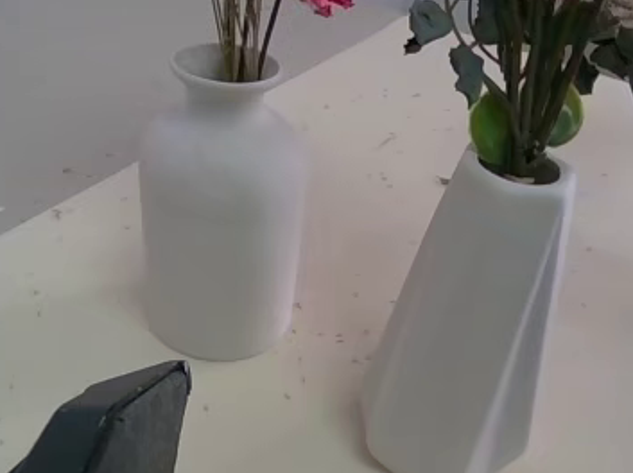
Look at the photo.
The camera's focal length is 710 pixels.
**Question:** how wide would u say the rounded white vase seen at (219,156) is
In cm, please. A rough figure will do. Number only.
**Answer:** 7

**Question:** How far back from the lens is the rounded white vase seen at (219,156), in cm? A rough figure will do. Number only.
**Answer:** 29

